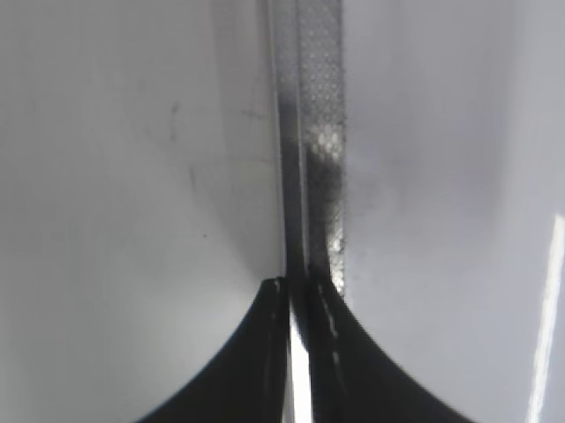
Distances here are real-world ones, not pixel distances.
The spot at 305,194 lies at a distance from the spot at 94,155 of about 0.053 meters.
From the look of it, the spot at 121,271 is 0.119 meters from the camera.
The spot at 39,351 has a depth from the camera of 0.125 meters.
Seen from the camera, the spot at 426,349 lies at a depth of 0.126 meters.
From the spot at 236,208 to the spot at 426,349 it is 0.070 meters.
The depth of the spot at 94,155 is 0.109 meters.
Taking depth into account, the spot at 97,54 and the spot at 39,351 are 0.085 meters apart.
